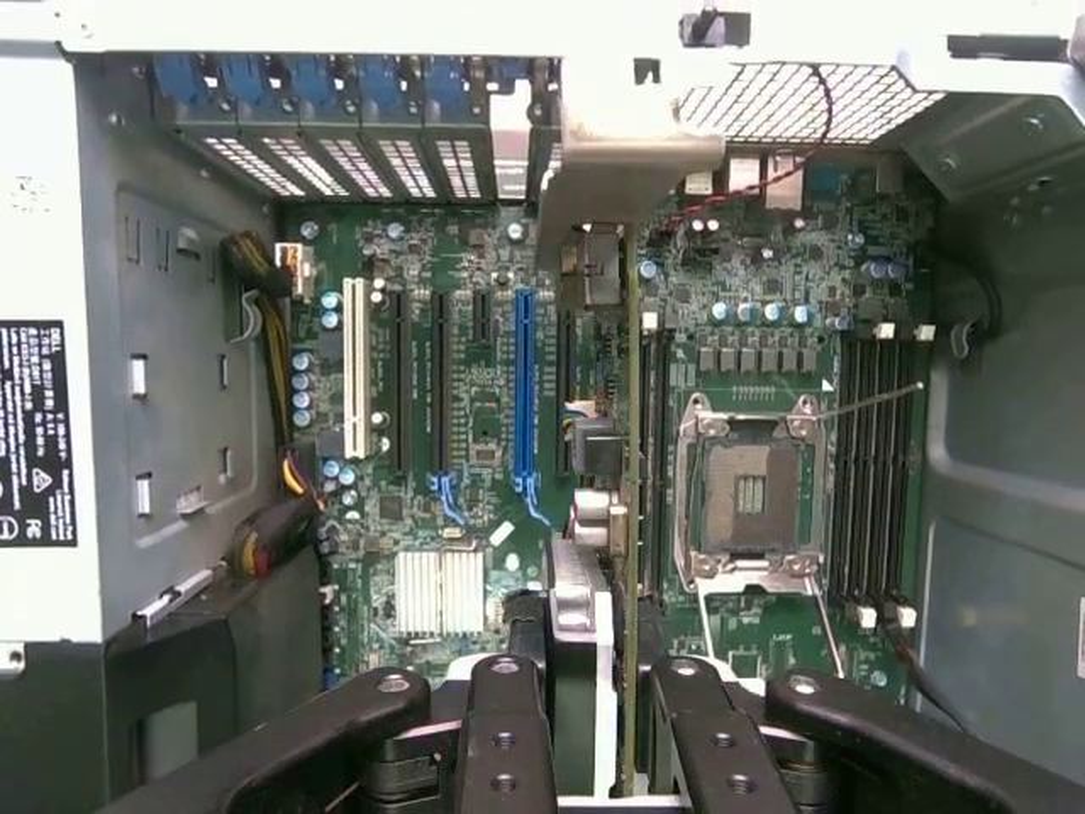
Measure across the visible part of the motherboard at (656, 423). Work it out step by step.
Actual size ≈ 31.8 cm
Opposite edges: (293, 418), (922, 427)
Apparent size = sqrt((922 - 293)^2 + (427 - 418)^2) = 629 px
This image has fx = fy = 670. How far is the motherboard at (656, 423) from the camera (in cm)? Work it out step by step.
Distance from the camera = focal length * actual size / apparent size = 670 * 31.8 / 629 = 33.9 cm
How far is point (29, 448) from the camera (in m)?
0.186
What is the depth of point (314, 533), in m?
0.322
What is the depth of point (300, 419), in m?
0.325
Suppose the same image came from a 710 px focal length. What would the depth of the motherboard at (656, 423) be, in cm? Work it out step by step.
Distance from the camera = focal length * actual size / apparent size = 710 * 31.8 / 629 = 35.9 cm
